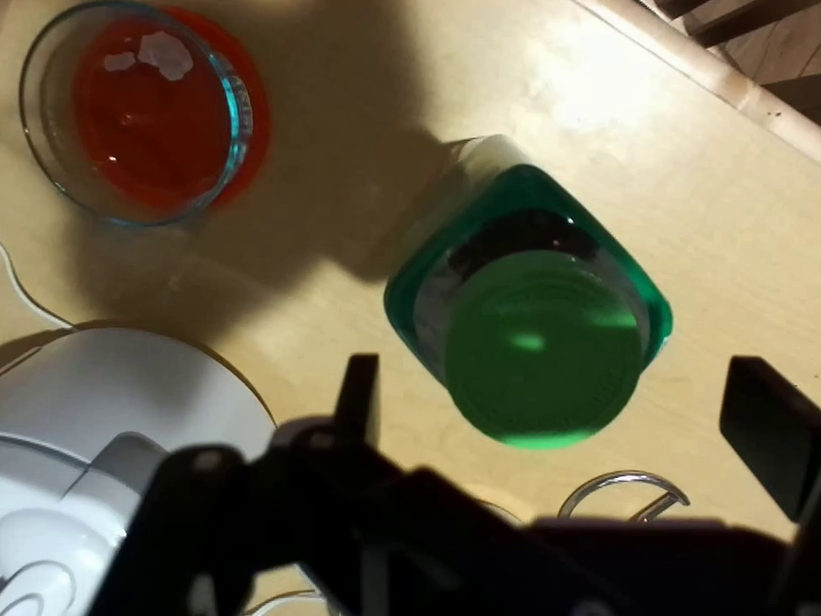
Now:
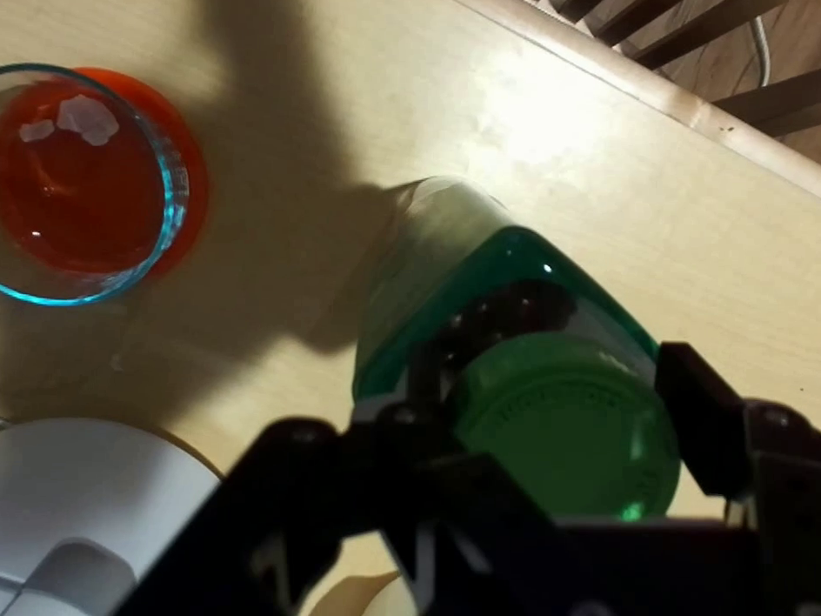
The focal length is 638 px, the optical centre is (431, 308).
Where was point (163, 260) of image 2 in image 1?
[223, 194]
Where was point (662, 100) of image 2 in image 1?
[712, 80]
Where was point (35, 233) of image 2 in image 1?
[111, 158]
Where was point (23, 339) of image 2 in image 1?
[93, 255]
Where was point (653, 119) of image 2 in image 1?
[702, 98]
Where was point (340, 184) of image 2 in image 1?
[393, 134]
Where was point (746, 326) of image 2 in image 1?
[769, 309]
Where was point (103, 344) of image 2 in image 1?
[163, 265]
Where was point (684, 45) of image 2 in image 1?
[745, 25]
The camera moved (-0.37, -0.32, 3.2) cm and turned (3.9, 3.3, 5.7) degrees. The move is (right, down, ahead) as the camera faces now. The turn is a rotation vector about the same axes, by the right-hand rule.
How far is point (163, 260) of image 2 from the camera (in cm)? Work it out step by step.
In image 1: (223, 194)
Lens distortion: small
With the camera's turn undone = (223, 194) rotated by (-3.9, -3.3, -5.7) degrees = (175, 260)
Disparity in x = 175 - 163 = 12 px
Pixels from centre = 175 - 431 = -256 px
Depth = (focal length * move right - pixels from centre * move ahead) / disparity = (638 * (-0.37) - (-256) * 3.2) / 12 = (-236.06 - (-819.2)) / 12 = 583.14 / 12 = 48.6 cm
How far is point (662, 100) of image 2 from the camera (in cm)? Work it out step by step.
In image 1: (712, 80)
Lens distortion: small
With the camera's turn undone = (712, 80) rotated by (-3.9, -3.3, -5.7) degrees = (643, 109)
Disparity in x = 643 - 662 = -19 px
Pixels from centre = 643 - 431 = 212 px
Depth = (focal length * move right - pixels from centre * move ahead) / disparity = (638 * (-0.37) - 212 * 3.2) / (-19) = (-236.06 - 678.4) / (-19) = -914.46 / (-19) = 48.1 cm
